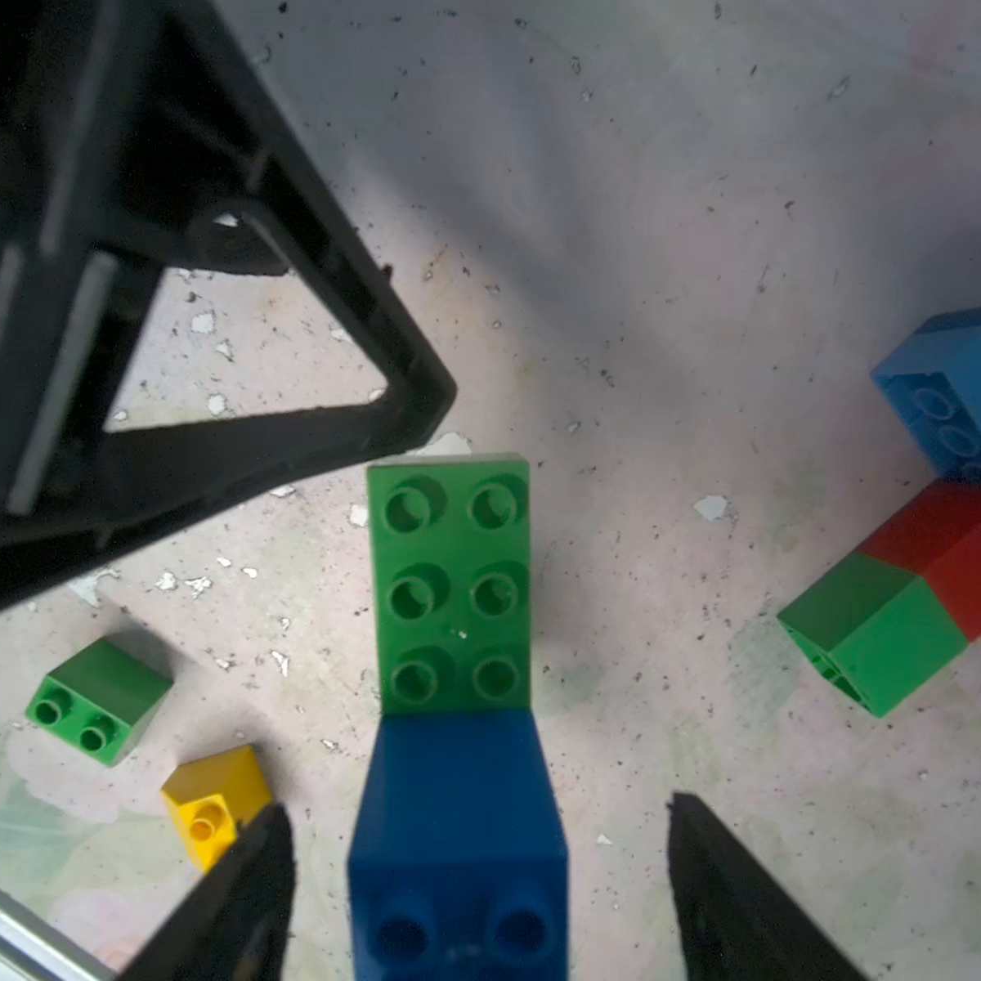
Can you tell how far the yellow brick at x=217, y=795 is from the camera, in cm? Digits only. 19.4
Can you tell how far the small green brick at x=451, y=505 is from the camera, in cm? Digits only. 10.7
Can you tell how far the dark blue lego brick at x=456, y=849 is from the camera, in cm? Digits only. 8.0
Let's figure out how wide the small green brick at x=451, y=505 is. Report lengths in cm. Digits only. 3.0
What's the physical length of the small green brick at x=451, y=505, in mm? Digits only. 48
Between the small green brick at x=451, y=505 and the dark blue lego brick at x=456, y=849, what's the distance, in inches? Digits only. 2.1
